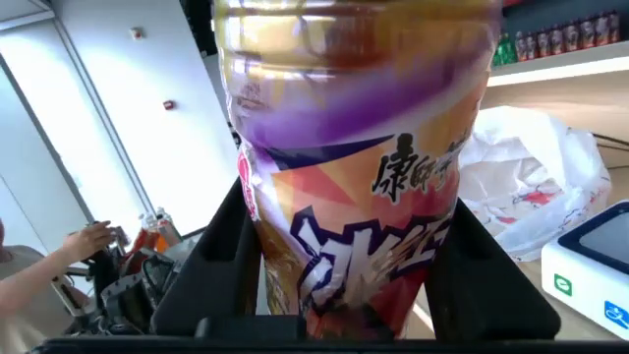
From the camera's point of view, which is nearer: the bottle at (364,168) or point (219,240)? Tell me briefly. -> Should be the bottle at (364,168).
How far back from the lens is point (518,132)? Tell me briefly. -> Estimated at 52.6 centimetres.
What's the depth to point (95,141)? Tell me briefly. -> Approximately 306.0 centimetres.
Camera distance of point (325,282)? Tell me briefly. -> Approximately 8.1 centimetres.
the depth at point (396,193)? Tell me briefly. -> Estimated at 6.8 centimetres.
closest to cam between point (78,117) and point (559,295)? Tell me briefly. -> Point (559,295), it seems.
